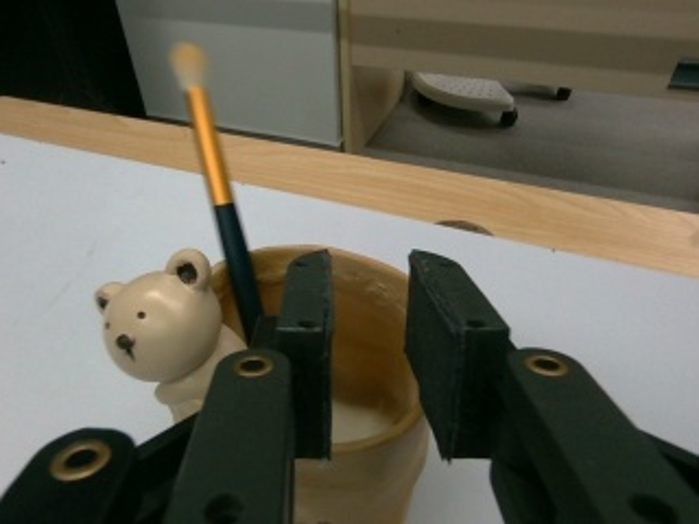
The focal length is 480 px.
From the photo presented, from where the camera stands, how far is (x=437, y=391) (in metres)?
0.085

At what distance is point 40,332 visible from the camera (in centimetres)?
22.7

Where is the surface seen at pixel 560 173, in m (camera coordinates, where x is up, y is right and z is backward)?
(0.279, 0.663, -1.522)

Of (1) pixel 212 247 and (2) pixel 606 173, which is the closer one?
(1) pixel 212 247

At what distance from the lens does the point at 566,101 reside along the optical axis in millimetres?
1922

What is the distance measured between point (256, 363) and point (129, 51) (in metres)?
1.709

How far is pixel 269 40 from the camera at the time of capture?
134.2 centimetres

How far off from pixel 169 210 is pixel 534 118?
1.790m

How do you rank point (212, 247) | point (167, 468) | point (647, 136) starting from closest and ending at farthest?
1. point (167, 468)
2. point (212, 247)
3. point (647, 136)

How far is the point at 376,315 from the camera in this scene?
0.155 meters

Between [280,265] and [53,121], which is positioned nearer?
[280,265]

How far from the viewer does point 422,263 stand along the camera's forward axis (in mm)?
100

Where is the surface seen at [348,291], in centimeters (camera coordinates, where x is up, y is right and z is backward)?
(-1.0, -0.1, -15.6)

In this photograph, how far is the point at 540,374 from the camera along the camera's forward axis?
68 mm

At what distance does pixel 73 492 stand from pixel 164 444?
15 millimetres

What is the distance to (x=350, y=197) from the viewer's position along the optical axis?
350 mm

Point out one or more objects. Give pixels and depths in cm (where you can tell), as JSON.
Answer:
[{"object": "wooden pot", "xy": [363, 370], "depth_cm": 17.8}, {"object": "brush", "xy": [219, 206]}]

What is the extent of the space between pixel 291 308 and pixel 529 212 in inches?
11.36
